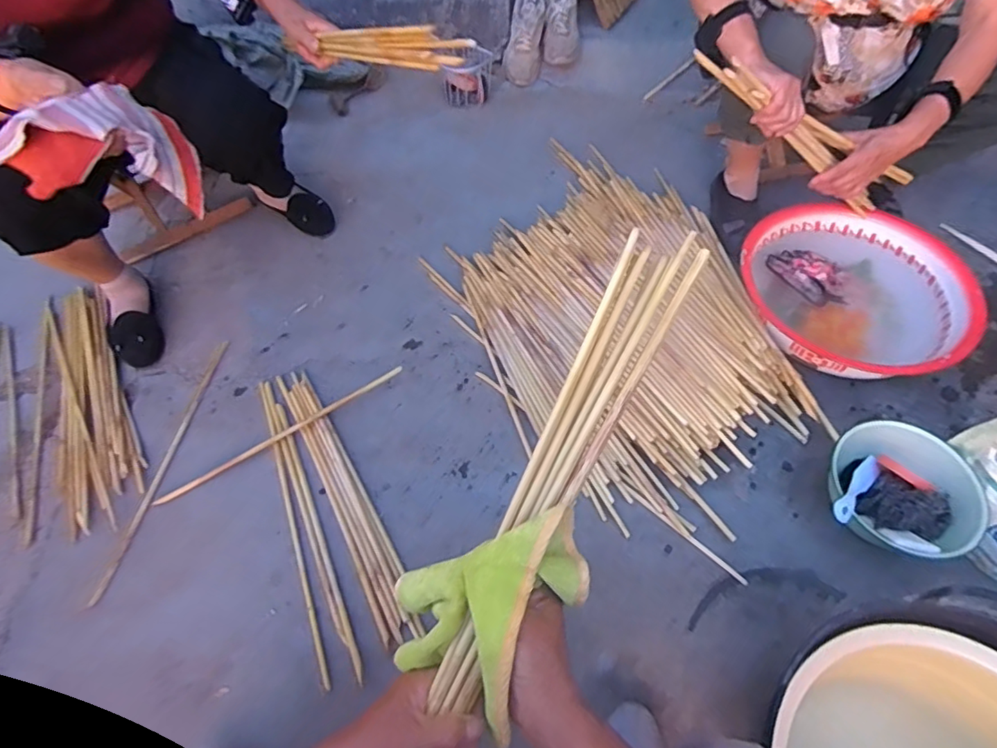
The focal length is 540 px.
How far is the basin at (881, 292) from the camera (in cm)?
101.1
